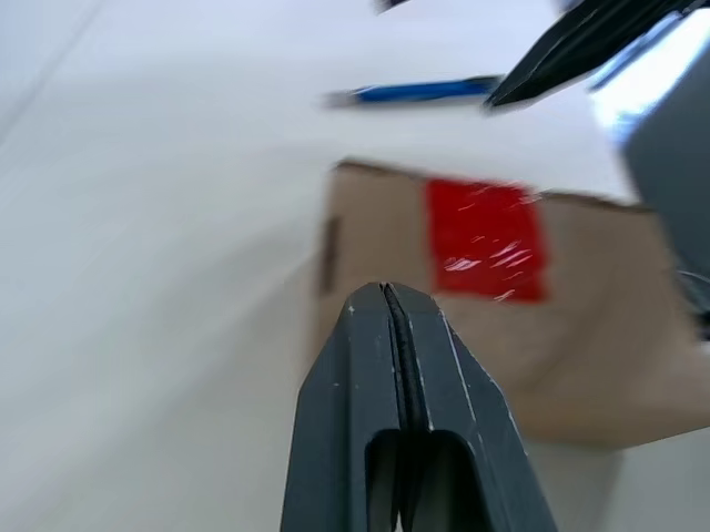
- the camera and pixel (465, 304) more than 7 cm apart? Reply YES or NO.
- YES
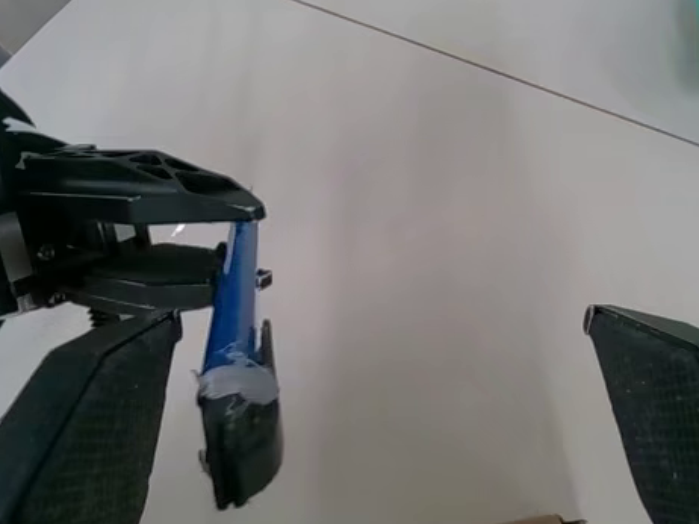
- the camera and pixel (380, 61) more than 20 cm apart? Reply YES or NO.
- YES
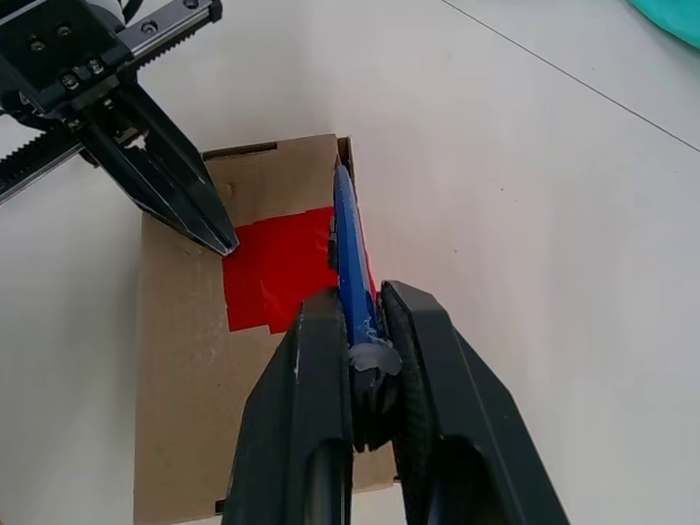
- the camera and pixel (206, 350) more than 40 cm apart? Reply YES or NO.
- NO
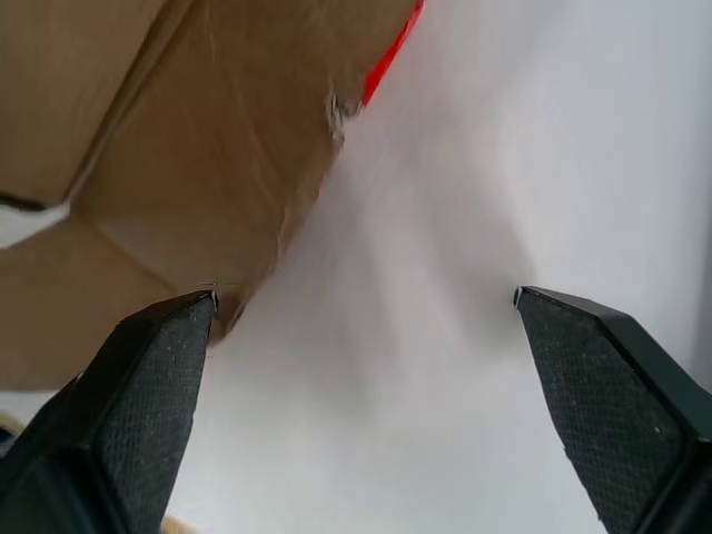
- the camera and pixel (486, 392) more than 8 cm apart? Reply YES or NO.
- YES
